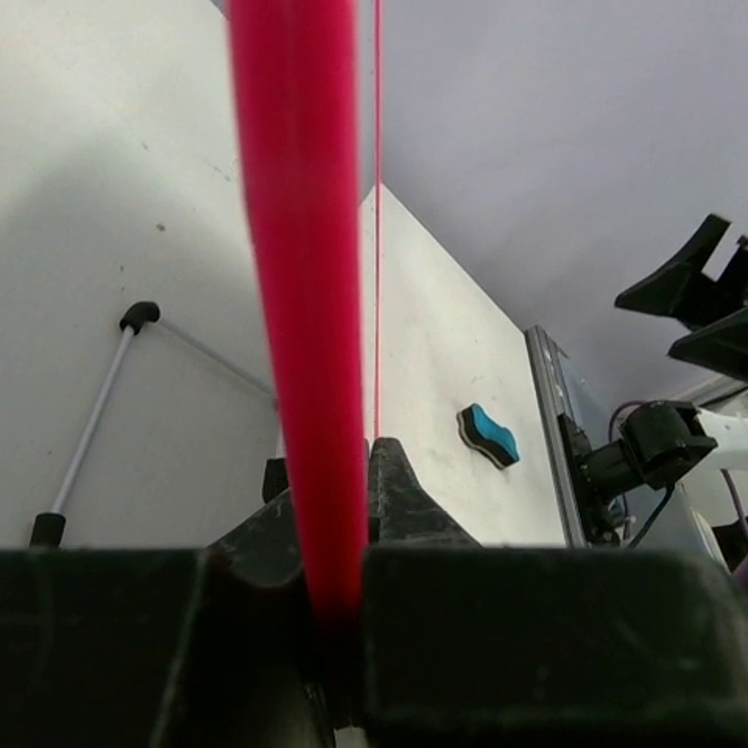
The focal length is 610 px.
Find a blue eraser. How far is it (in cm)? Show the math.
Location: (482, 432)
Edges: (458, 413), (516, 460)
Span in pixels = sqrt((516 - 458)**2 + (460 - 413)**2) = 75 px
True span ~ 7.4 cm
Depth = focal length * true span / span in pixels = 610 * 7.4 / 75 = 60.2 cm
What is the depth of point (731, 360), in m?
0.499
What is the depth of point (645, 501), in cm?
96.6
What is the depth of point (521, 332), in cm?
89.3
